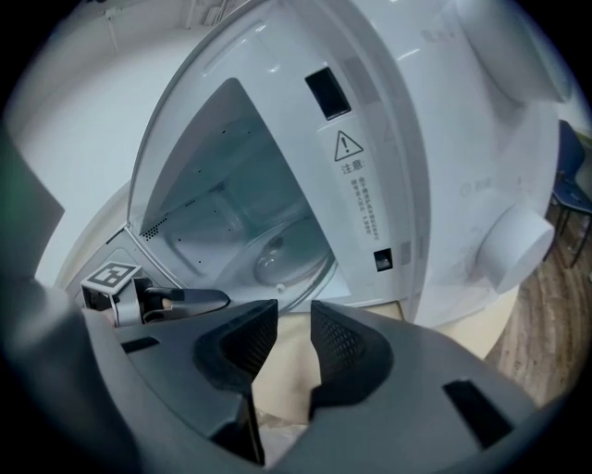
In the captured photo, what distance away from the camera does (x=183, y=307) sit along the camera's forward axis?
0.436 feet

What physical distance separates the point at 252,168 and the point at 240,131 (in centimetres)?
14.7

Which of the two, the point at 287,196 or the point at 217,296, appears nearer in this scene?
the point at 217,296

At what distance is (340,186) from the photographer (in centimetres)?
6.7

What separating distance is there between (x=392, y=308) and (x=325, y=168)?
0.16 metres

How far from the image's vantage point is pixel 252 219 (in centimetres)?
41.5

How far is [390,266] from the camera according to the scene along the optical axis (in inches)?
3.55

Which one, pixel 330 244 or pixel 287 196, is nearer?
pixel 330 244

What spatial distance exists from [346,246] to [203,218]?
336 mm

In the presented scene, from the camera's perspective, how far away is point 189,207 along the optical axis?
0.863ft

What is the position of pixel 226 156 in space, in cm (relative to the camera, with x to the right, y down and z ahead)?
(-13.7, -14.9, 23.5)

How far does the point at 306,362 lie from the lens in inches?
4.93

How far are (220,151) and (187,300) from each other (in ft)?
0.75

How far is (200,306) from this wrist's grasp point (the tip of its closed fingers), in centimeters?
12.8

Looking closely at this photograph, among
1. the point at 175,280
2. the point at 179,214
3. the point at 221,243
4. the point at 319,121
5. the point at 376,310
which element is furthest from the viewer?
the point at 221,243

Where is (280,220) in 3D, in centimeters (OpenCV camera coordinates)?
(-4.3, -3.5, 38.1)

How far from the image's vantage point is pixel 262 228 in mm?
405

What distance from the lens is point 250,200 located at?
0.38 m

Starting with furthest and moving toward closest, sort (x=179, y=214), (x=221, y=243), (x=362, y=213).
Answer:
(x=221, y=243) > (x=179, y=214) > (x=362, y=213)

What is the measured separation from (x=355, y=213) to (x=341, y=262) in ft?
0.13

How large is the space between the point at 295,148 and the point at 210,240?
0.33 metres

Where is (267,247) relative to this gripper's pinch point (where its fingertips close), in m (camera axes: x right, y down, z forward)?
(-0.051, -0.024, 0.174)

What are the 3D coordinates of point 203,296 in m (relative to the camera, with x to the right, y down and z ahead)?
(-0.122, 0.083, 0.155)

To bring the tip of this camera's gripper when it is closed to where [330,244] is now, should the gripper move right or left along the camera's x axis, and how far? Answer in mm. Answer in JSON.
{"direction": "right", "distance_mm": 30}

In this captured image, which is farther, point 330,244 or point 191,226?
point 191,226

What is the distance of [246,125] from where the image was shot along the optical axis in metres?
0.16

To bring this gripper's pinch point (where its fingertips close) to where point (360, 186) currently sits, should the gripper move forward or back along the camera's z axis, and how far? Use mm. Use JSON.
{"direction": "back", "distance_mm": 42}
